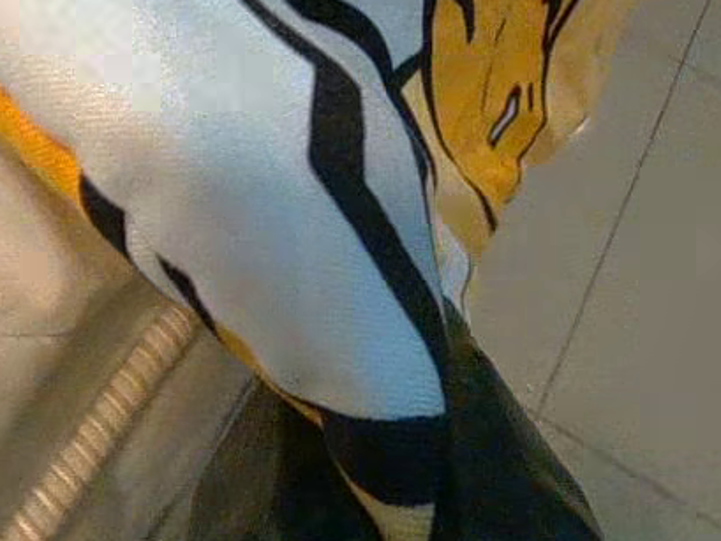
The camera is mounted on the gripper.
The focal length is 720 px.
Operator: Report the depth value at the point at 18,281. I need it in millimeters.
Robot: 85
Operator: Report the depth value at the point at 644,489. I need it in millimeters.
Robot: 726
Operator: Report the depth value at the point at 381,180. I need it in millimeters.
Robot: 60
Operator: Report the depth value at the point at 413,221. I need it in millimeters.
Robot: 62
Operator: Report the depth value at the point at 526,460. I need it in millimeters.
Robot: 63
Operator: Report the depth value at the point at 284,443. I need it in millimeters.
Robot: 63
